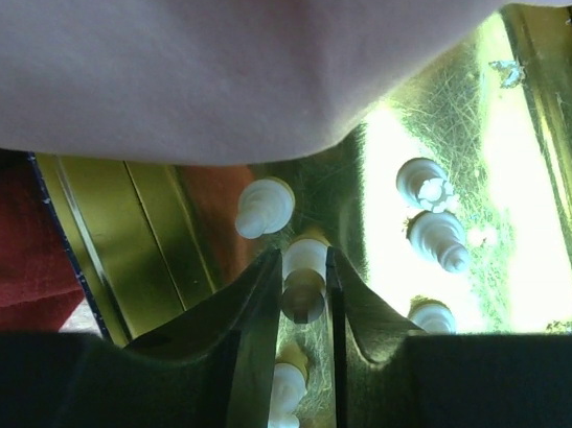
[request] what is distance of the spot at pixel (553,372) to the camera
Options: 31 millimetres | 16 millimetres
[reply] 31 millimetres
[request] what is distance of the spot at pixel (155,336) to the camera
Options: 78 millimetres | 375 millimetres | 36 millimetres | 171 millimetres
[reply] 78 millimetres
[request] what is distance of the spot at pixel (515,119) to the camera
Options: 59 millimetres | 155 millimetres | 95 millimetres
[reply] 155 millimetres
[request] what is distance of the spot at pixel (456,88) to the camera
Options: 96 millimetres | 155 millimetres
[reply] 155 millimetres
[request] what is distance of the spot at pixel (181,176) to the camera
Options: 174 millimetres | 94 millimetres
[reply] 174 millimetres
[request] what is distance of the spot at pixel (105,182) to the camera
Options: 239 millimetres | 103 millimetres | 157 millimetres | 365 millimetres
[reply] 157 millimetres
